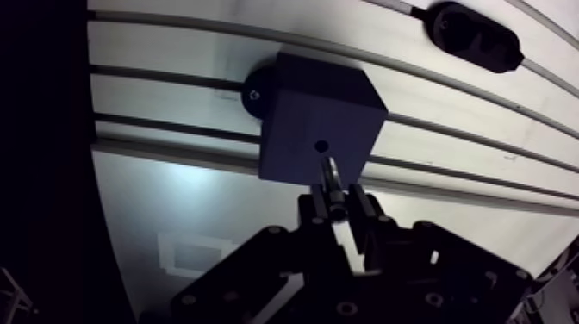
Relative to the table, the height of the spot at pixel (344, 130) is 2.7 inches.
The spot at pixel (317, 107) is 2.8 inches above the table.
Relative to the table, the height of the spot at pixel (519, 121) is 0.0 inches.
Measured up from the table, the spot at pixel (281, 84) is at 2.5 inches.
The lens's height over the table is 10.2 inches.
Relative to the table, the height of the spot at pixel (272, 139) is 2.7 inches.
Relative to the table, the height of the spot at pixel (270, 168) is 2.7 inches.
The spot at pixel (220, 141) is 0.0 inches above the table.
